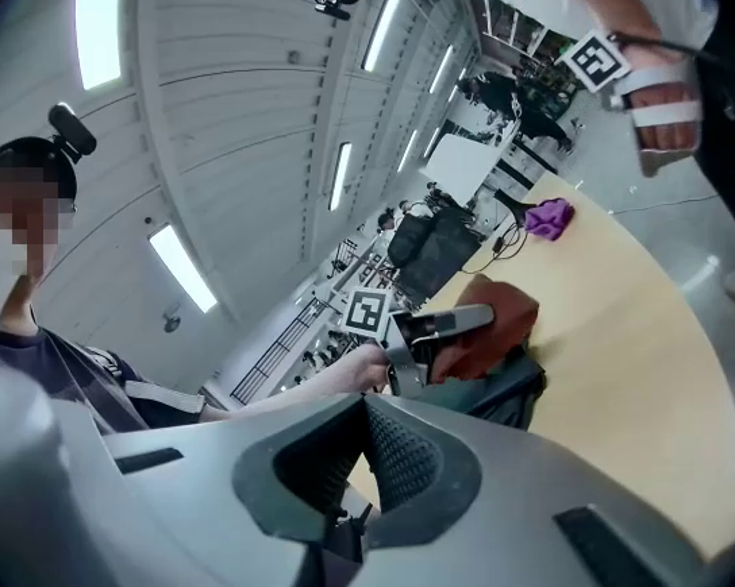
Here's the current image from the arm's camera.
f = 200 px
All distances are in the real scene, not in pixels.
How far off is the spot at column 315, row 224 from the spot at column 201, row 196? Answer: It's about 2.19 m.
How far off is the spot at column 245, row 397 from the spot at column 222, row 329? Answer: It's about 1.45 m.
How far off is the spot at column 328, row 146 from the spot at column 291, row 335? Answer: It's about 3.29 m.
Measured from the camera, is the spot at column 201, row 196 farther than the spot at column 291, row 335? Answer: no
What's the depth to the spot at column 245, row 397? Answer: 3.31 m, roughly.
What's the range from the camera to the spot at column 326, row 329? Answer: It's 3.84 m away.
